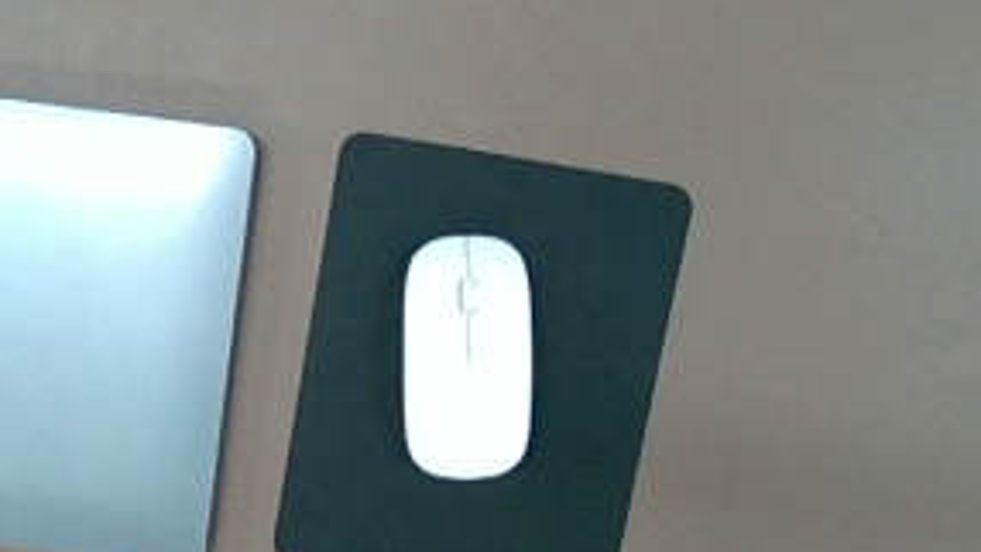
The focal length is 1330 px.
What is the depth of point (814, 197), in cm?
61.0
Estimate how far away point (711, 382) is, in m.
0.626
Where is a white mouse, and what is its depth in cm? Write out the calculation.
Pixel: (464, 306)
Edge pixels: (468, 238), (468, 478)
Apparent size = 478 - 238 = 240 px
Real size ≈ 11.0 cm
Depth = focal length · real size / apparent size = 1330 · 11.0 / 240 = 61.0 cm
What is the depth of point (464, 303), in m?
0.601
